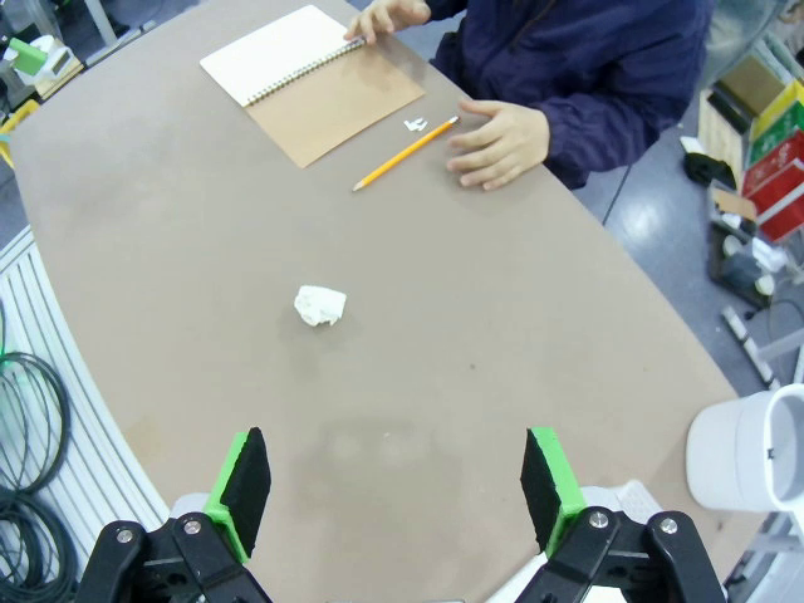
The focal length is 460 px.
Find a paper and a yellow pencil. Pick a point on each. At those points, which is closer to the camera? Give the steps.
Paper: pixel (319, 304), depth ~ 46.4 cm
Yellow pencil: pixel (445, 126), depth ~ 55.3 cm
Compare the depths: 46.4 < 55.3
Answer: paper
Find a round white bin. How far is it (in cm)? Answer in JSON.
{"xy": [746, 440], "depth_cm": 35.2}
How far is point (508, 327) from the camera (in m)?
0.484
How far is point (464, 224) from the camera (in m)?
0.518
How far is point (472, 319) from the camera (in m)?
0.483
